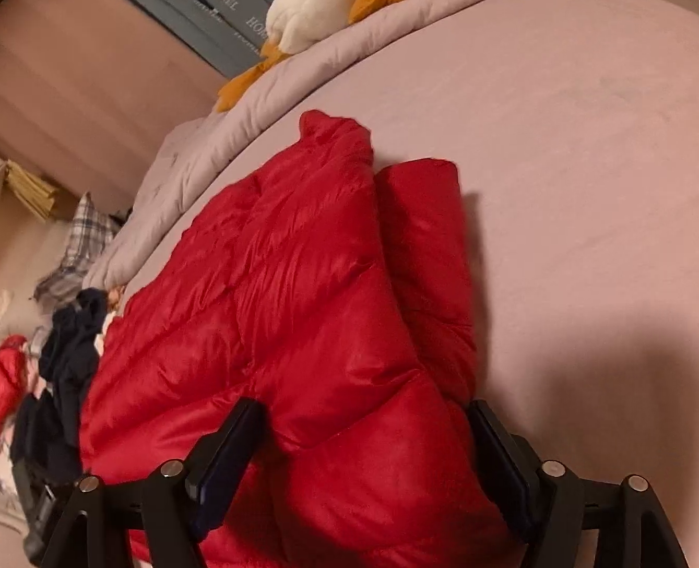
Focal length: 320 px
Question: I want the depth gap: how far behind pixel (365, 372) is pixel (541, 131)? (Unit: metres) Roughly is fine.
Answer: 0.07 meters

Question: I want the depth gap: how far behind pixel (210, 318) is pixel (153, 157)? (Unit: metres) Roughly is fine.
Answer: 1.11 meters

Question: I want the depth gap: how far behind pixel (360, 554) is pixel (490, 293)? (Unit: metres) Roughly is fine.
Answer: 0.07 meters

Question: I want to know how far pixel (263, 143) is from the camera. (Unit: metres) Roughly is fine.
Answer: 0.52 meters

Question: How far are pixel (263, 143) and pixel (490, 293) from each other? (Unit: metres) Roughly is fine.
Answer: 0.51 meters

Question: Between pixel (153, 157) and pixel (365, 372), what's the distance? (Unit: metres) Roughly is fine.
Answer: 1.62 meters

Question: Tell me how far it is between pixel (541, 131) and pixel (360, 554). (Unit: metres) Roughly is fine.
Answer: 0.22 meters

